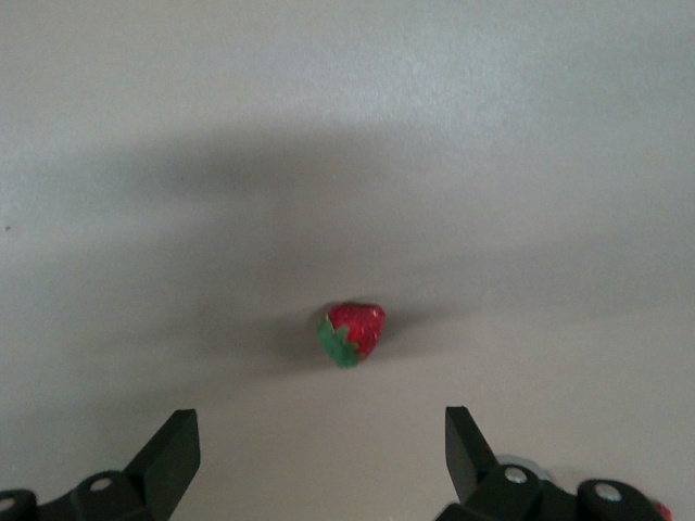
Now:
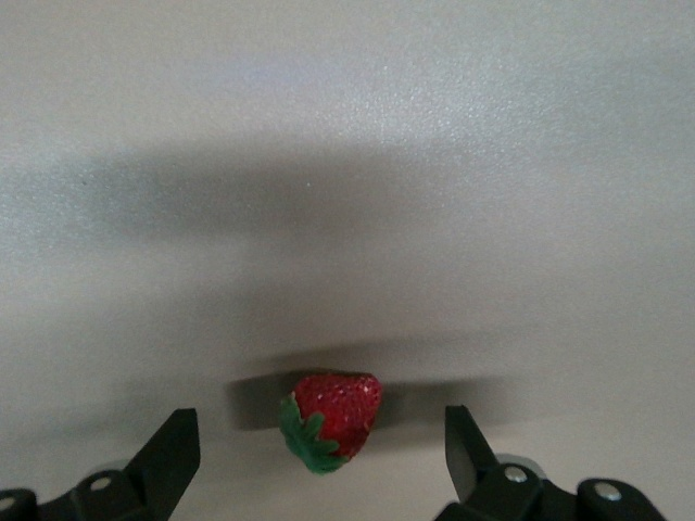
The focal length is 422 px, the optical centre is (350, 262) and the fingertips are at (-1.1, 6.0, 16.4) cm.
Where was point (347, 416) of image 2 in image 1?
[363, 329]
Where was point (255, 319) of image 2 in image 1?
[284, 258]
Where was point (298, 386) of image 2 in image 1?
[329, 311]
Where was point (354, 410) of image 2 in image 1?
[367, 326]
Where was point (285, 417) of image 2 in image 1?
[319, 330]
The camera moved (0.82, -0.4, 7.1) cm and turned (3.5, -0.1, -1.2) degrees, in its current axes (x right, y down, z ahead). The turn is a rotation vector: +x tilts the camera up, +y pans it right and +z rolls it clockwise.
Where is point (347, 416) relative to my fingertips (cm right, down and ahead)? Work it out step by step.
Same point in image 1: (363, 329)
Lens distortion: small
Without the rotation = (363, 329) rotated by (-3.5, 0.1, 1.2) degrees = (362, 356)
Parallax in y = 356 - 416 = -60 px
Pixels from centre = 356 - 262 = 94 px
Depth = (focal length · move down - pixels from centre · move ahead) / parallax = (422 · (-0.4) - 94 · 7.1) / (-60) = (-168.8 - 667.4) / (-60) = -836.2 / (-60) = 13.9 cm
Right of the camera = (x - centre x) · depth / focal length = (347 - 350) · 13.9 / 422 = -0.1 cm
Down from the camera = (y - centre y) · depth / focal length = (416 - 262) · 13.9 / 422 = 5.1 cm
From the fingertips = (right, down, depth) - fingertips = (-0.1, 5.1, 13.9) - (-1.1, 6.0, 16.4) = (1.0, -0.9, -2.5) cm
Between the fingers? maybe
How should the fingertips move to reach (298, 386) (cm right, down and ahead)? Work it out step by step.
Same point in image 1: (329, 311)
Lens distortion: small
Without the rotation = (329, 311) rotated by (-3.5, 0.1, 1.2) degrees = (328, 337)
Parallax in y = 337 - 386 = -49 px
Pixels from centre = 337 - 262 = 75 px
Depth = (focal length · move down - pixels from centre · move ahead) / parallax = (422 · (-0.4) - 75 · 7.1) / (-49) = (-168.8 - 532.5) / (-49) = -701.3 / (-49) = 14.3 cm
Right of the camera = (x - centre x) · depth / focal length = (298 - 350) · 14.3 / 422 = -1.8 cm
Down from the camera = (y - centre y) · depth / focal length = (386 - 262) · 14.3 / 422 = 4.2 cm
From the fingertips = (right, down, depth) - fingertips = (-1.8, 4.2, 14.3) - (-1.1, 6.0, 16.4) = (-0.7, -1.8, -2.1) cm
Between the fingers? no
